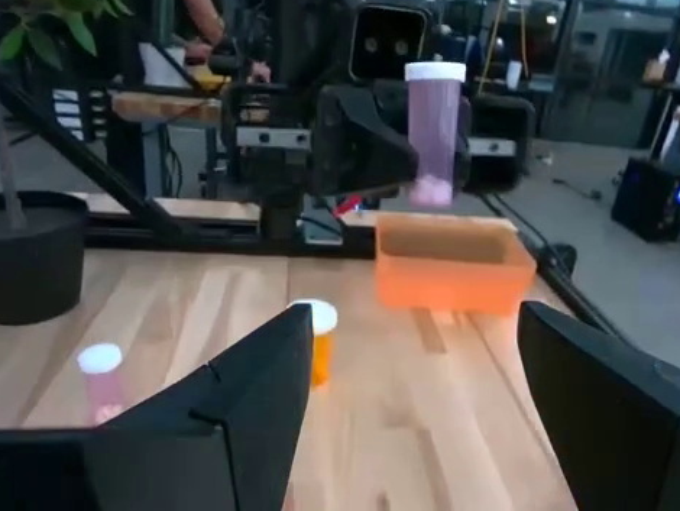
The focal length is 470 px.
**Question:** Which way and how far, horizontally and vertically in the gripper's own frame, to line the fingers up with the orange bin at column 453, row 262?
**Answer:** 6.7 cm to the right; 14.3 cm down.

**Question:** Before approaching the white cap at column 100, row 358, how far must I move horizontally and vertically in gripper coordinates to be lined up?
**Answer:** 21.0 cm to the left; 13.5 cm down.

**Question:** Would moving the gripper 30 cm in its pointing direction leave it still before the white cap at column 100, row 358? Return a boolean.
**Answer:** False

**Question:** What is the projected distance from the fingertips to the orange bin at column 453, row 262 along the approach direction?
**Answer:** 38.1 cm.

